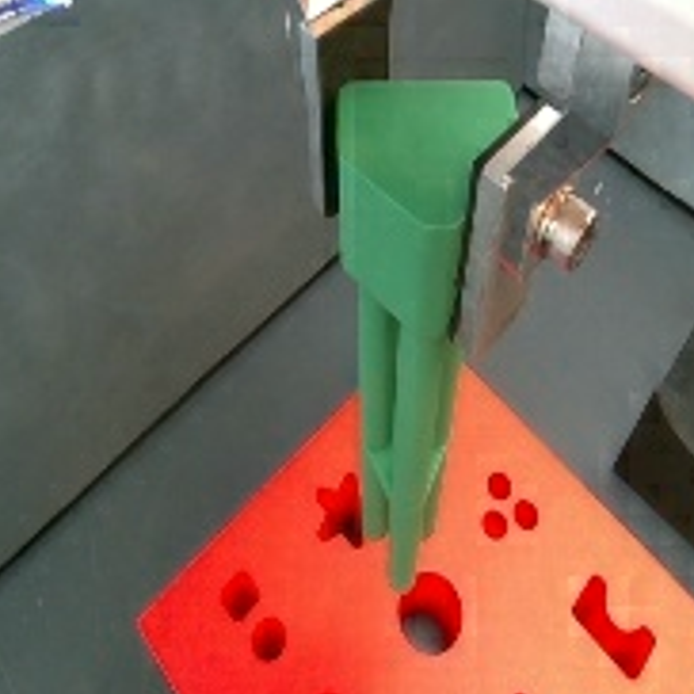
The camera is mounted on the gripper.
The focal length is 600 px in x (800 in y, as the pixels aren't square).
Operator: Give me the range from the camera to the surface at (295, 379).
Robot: ~45.5cm
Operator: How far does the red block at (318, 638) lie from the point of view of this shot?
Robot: ~31.7cm
